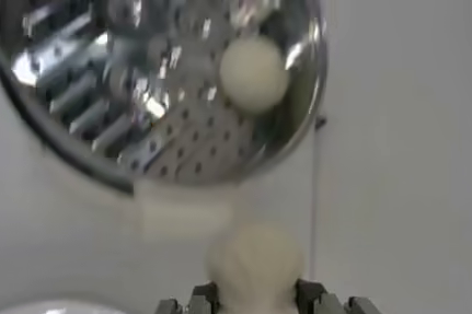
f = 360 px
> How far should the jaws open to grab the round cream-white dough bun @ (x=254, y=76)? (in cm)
6.8 cm
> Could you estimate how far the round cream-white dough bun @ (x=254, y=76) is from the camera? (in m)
0.356 m
